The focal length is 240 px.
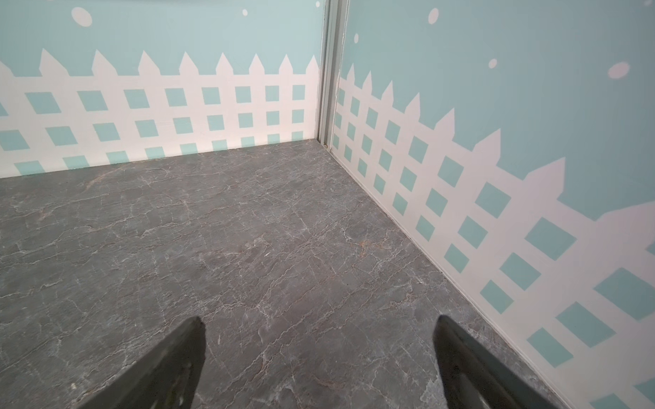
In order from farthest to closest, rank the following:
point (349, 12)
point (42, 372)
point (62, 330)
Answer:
point (349, 12)
point (62, 330)
point (42, 372)

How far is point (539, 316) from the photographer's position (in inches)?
10.49

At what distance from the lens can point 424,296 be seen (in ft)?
0.925

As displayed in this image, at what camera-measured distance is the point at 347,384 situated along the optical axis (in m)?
0.208

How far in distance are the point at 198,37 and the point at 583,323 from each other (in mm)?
614

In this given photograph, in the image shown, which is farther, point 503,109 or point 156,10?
point 156,10

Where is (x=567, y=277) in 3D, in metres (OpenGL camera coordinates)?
(0.228, -0.065, -0.237)

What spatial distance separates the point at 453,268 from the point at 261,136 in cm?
44.9

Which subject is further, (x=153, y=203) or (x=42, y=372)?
(x=153, y=203)

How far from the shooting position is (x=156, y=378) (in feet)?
0.225

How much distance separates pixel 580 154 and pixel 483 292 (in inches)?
7.23

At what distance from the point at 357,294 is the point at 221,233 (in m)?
0.189

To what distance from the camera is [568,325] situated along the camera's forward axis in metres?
0.246

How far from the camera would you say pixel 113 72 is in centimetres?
36.5

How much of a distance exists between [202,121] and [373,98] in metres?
0.337

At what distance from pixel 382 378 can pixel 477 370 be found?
17.3cm

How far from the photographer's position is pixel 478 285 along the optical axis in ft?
1.061

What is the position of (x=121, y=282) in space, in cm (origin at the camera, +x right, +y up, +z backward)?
(-21.9, -7.8, -24.6)

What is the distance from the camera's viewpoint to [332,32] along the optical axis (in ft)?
1.517

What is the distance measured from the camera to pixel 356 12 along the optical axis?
418mm

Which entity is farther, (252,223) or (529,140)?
(252,223)

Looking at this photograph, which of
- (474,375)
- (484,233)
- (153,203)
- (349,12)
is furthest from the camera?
(349,12)

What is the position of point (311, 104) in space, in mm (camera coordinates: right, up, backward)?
(-39, 221, -554)
